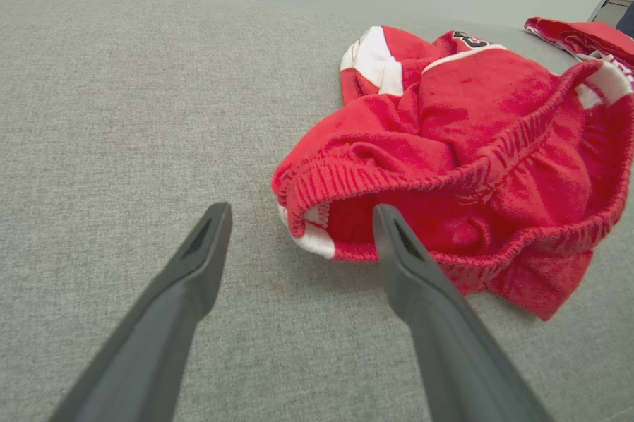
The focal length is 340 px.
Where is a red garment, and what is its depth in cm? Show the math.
Location: (491, 178)
Endpoints: (323, 119), (624, 204)
Apparent span = sqrt((624 - 323)^2 + (204 - 119)^2) = 313 px
Physical span: about 13.4 cm
Depth = focal length * physical span / apparent span = 340 * 13.4 / 313 = 14.6 cm
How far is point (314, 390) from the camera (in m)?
0.140
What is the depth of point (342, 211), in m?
0.138
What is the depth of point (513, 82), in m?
0.169
